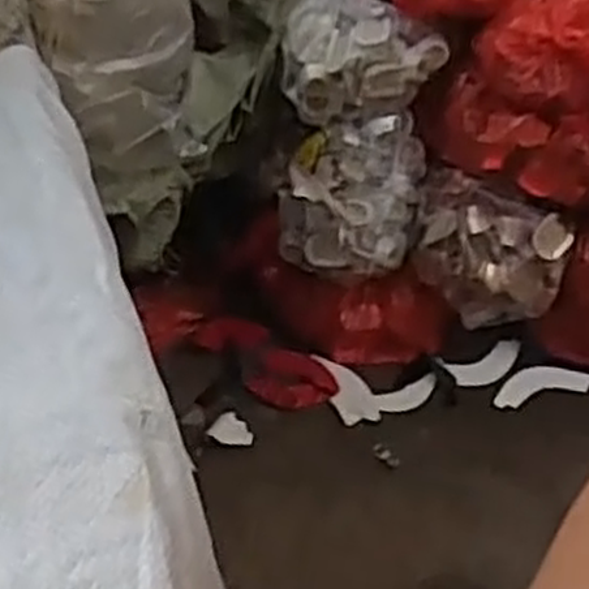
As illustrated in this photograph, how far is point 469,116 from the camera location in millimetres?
1238

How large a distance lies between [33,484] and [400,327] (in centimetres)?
96.2

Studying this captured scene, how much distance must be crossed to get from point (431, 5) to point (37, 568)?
0.982 m

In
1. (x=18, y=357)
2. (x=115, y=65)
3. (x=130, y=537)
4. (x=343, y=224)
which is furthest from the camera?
(x=343, y=224)

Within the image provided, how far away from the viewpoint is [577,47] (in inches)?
45.23

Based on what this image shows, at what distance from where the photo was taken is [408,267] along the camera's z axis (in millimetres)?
1306

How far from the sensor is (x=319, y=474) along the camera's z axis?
1.209m

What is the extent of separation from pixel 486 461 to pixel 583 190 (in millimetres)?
346

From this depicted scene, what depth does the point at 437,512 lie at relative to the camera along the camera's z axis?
116.8 centimetres

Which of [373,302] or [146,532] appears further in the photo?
[373,302]

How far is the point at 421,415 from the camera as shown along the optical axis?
4.201ft

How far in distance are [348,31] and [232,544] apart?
2.032 feet

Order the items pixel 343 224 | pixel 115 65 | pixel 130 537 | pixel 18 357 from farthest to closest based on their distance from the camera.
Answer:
1. pixel 343 224
2. pixel 115 65
3. pixel 18 357
4. pixel 130 537

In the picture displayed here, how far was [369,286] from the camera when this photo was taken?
130.7 centimetres

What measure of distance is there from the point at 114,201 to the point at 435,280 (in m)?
0.421

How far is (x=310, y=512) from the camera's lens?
1.171 m

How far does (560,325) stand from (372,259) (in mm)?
260

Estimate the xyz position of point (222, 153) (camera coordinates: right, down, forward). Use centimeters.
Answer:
(-9.5, -18.6, 129.4)

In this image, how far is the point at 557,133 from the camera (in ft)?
3.879

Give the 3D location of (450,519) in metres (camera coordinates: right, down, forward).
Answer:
(0.177, 0.256, 1.162)

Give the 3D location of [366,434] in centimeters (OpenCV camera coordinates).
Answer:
(8.9, 17.4, 125.6)

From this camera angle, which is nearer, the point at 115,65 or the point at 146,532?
the point at 146,532

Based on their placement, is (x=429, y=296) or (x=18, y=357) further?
(x=429, y=296)
